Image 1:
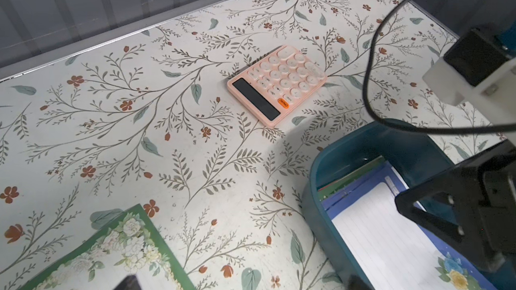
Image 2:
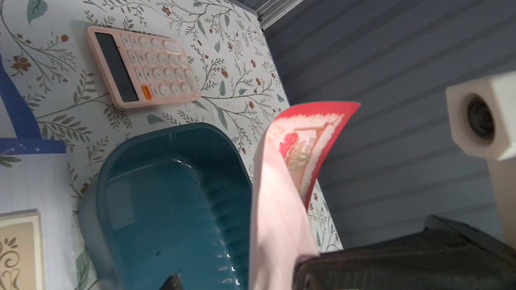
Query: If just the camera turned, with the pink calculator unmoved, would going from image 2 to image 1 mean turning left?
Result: Yes.
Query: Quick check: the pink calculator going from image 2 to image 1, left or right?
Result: Right.
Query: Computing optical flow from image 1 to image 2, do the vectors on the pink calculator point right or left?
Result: Left.
